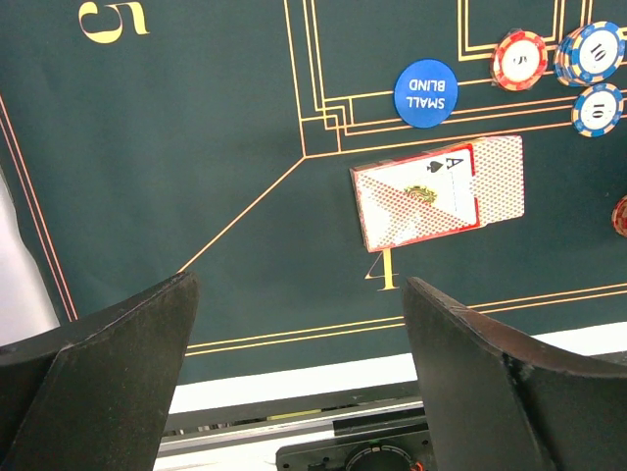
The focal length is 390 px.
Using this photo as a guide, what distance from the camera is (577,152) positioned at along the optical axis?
0.310 m

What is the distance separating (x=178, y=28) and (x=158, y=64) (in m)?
0.028

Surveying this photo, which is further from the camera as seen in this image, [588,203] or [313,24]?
[588,203]

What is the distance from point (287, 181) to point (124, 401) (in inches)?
8.94

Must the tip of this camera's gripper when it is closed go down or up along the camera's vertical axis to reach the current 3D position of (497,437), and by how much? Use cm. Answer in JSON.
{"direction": "down", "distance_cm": 2.1}

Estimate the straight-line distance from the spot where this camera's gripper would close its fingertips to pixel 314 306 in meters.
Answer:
0.193

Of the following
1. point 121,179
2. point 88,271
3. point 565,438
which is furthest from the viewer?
point 88,271

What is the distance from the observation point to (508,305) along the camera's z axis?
349 millimetres

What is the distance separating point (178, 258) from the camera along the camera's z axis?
31.7 centimetres

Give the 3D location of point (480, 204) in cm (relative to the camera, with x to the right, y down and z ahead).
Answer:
(13.1, -2.7, 29.6)

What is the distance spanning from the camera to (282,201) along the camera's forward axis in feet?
1.010

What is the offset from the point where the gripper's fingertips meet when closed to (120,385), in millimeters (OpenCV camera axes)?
(-41, 18, -57)

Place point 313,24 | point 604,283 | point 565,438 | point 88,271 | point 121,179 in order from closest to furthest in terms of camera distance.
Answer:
point 565,438, point 313,24, point 121,179, point 88,271, point 604,283

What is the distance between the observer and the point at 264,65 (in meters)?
0.277

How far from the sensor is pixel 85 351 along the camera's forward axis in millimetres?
79

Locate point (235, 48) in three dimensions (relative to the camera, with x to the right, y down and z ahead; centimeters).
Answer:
(-5.4, -13.6, 27.2)

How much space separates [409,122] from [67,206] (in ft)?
0.896

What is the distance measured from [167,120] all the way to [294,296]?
0.568 feet

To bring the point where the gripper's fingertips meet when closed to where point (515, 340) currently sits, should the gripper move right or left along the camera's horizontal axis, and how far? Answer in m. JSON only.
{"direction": "right", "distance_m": 0.050}

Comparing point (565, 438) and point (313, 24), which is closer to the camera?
point (565, 438)

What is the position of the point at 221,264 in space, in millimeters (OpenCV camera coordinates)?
(-74, 20, 321)

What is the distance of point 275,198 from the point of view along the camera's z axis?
30.7 cm

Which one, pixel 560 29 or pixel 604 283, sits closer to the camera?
pixel 560 29

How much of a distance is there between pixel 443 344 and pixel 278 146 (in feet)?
0.736

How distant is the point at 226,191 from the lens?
0.303m

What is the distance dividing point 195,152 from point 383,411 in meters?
0.307

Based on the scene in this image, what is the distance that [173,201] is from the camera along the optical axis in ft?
0.992
